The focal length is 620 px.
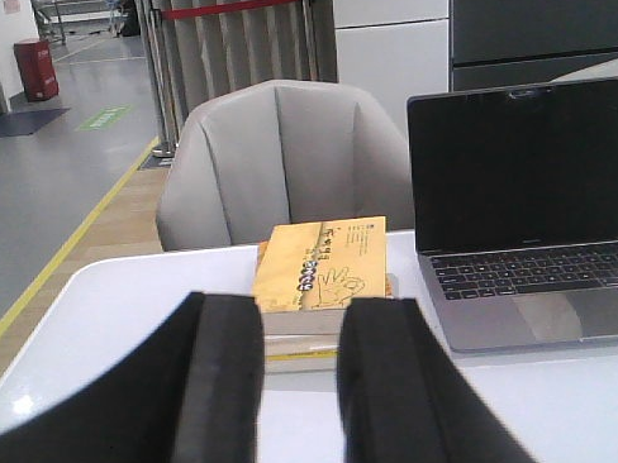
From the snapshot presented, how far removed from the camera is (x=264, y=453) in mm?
544

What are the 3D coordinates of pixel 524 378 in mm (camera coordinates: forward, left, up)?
(596, -202, -137)

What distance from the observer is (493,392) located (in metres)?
0.582

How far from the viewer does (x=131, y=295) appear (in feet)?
2.651

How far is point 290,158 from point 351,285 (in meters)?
0.547

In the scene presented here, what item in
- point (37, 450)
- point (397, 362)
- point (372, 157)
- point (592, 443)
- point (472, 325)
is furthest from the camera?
point (372, 157)

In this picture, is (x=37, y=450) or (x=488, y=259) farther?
(x=488, y=259)

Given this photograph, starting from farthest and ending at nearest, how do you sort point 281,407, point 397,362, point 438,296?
point 438,296 → point 281,407 → point 397,362

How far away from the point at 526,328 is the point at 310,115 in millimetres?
624

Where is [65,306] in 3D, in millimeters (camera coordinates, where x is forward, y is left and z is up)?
(800, 311, -95)

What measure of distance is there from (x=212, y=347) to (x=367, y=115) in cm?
106.6

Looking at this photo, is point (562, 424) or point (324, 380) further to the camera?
point (324, 380)

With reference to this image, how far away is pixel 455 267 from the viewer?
0.777 m

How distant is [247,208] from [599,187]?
600mm

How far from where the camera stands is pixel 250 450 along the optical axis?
0.266ft

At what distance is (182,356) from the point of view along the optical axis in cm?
9.2

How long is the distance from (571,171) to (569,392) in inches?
12.69

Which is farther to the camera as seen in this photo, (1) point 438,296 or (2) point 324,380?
(1) point 438,296

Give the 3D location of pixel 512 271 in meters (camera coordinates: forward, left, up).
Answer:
(0.754, -0.244, -0.047)

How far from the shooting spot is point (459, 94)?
2.509 feet

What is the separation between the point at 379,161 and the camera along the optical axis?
1.097 m

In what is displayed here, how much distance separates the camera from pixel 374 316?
103 millimetres
